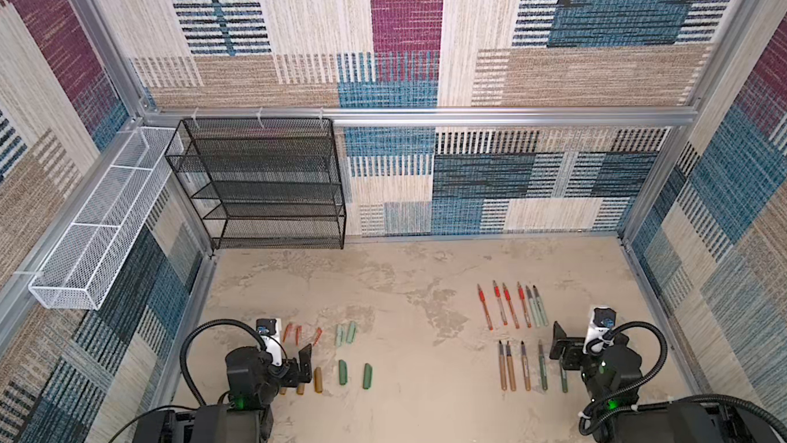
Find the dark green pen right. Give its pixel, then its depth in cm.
(542, 361), 97.6 cm
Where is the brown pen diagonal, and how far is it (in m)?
(502, 355), 0.990 m
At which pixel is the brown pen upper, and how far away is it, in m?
(526, 370), 0.961 m
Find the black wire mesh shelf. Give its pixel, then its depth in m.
(254, 183), 1.111 m
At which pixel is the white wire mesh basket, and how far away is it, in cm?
(81, 268), 72.0 cm
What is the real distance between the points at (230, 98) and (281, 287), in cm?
46.0
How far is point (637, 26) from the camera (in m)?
0.838
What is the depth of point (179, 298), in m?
1.121
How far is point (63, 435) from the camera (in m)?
0.738
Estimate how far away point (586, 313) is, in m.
1.073
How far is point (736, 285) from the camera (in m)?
0.867
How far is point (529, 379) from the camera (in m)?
0.955
